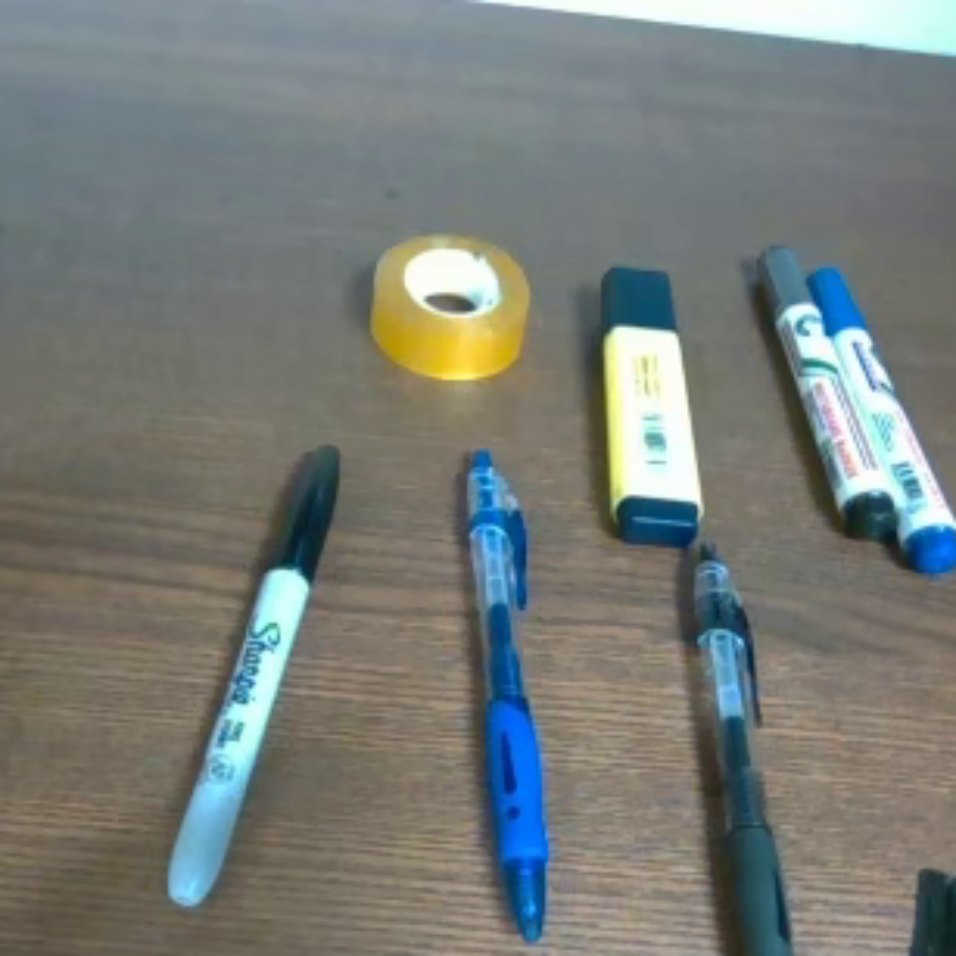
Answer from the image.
Q1. If you stretched a string from the yellow highlighter seen at 652,456 straight to the tape roll seen at 453,294, how long would it be, in cm?
A1. 10.1 cm

Q2. How wide does the hand have to open to take the tape roll seen at 453,294, in cm?
A2. 5.1 cm

Q3. What's the grasp width for the yellow highlighter seen at 652,456, in cm?
A3. 2.5 cm

Q4. What depth does the camera see the yellow highlighter seen at 652,456 at, in cm?
A4. 29.9 cm

